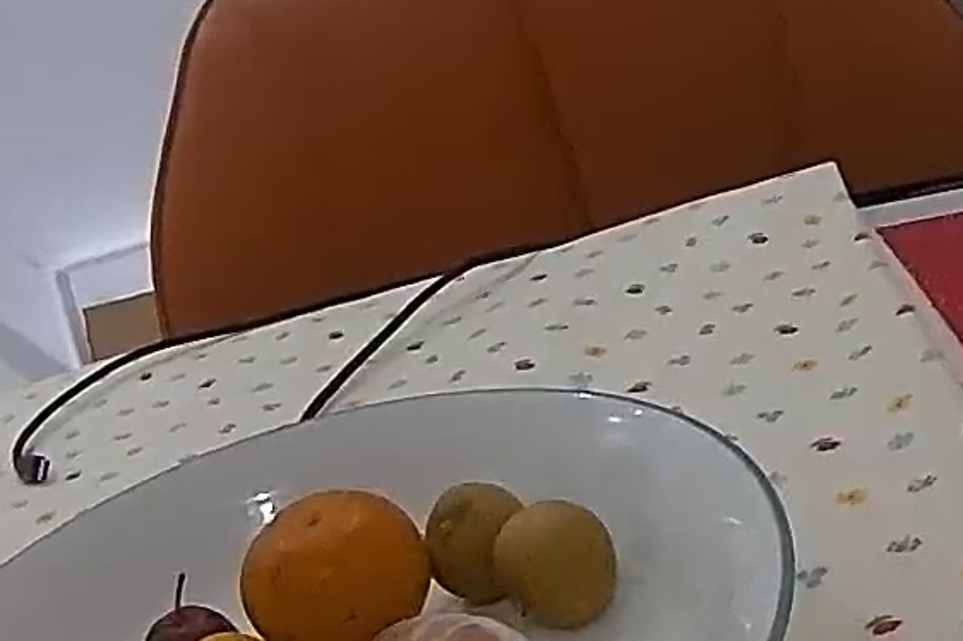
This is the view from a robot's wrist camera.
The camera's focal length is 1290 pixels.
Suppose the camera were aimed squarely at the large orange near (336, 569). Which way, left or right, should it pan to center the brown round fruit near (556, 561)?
right

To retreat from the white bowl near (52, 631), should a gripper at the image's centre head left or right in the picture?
right

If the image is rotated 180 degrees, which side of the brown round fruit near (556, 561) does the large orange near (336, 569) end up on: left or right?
right

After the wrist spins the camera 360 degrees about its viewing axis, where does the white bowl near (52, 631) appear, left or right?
left

